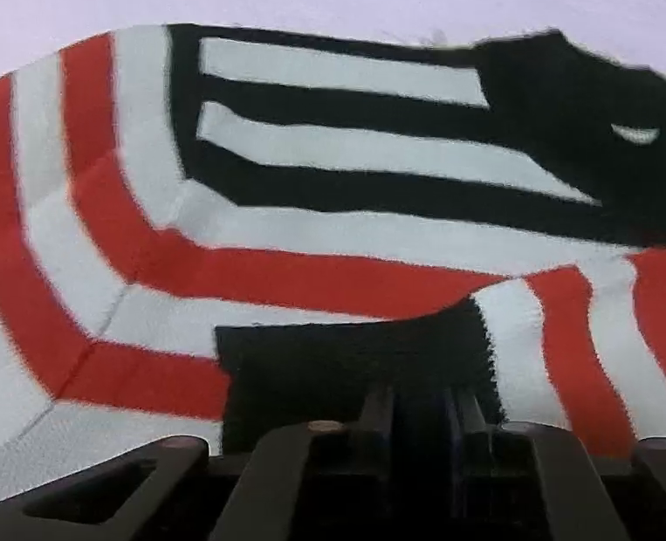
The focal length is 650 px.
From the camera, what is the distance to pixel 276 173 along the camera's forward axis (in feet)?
0.687

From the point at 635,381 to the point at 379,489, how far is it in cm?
9.6

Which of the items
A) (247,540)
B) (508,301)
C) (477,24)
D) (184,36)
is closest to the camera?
(247,540)

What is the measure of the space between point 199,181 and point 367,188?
0.178 ft

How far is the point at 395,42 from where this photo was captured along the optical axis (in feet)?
0.883

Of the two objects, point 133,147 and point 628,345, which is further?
point 133,147

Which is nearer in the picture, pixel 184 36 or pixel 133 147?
pixel 133 147

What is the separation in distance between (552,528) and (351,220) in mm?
140

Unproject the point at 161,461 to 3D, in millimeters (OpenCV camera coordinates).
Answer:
(-26, 28, 91)

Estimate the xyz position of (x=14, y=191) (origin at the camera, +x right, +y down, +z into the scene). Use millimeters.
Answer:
(-104, -24, 192)

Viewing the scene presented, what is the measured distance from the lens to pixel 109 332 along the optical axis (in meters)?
0.170

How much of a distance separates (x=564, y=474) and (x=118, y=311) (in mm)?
130

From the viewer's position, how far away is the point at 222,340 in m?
0.172

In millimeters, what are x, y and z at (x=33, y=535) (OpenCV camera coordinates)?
(-37, 32, 69)

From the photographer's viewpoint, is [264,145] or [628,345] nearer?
[628,345]

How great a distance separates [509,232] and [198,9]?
173mm

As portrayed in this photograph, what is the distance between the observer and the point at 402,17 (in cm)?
28.2

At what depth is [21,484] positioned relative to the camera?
142 millimetres

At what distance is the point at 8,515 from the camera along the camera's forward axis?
2.84 inches

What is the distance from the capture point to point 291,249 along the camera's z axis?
192 millimetres

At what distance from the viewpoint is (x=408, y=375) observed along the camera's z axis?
6.25 inches

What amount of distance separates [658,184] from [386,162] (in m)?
0.105

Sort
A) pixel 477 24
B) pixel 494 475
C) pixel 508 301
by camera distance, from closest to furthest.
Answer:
1. pixel 494 475
2. pixel 508 301
3. pixel 477 24
